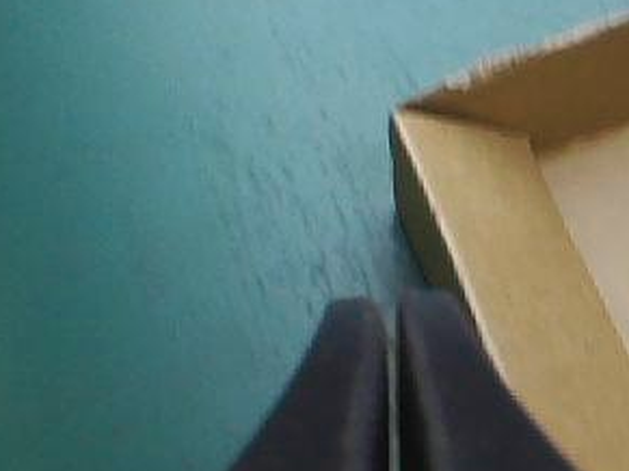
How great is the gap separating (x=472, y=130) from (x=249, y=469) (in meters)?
0.37

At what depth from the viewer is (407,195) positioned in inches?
17.35

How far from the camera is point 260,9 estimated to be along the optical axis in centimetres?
55.2

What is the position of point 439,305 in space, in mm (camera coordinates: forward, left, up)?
(114, -13, -7)

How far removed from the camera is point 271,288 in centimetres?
49.6

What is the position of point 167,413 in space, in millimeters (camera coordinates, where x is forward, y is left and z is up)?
(478, 62, -75)

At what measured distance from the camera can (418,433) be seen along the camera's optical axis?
0.309 ft

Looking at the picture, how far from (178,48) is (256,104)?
0.175 feet

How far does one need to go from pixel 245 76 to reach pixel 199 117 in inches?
1.24

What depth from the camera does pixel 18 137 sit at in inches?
20.97

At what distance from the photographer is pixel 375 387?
0.319 feet

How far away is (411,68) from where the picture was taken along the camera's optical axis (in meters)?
0.53

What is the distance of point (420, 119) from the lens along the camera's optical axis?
412 millimetres

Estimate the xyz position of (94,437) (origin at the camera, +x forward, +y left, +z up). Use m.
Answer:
(0.476, 0.092, -0.084)

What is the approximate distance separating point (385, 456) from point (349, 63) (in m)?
0.45

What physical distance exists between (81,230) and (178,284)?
0.06m

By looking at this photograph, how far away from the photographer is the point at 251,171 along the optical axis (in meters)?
0.52

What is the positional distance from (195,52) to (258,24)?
0.04 metres
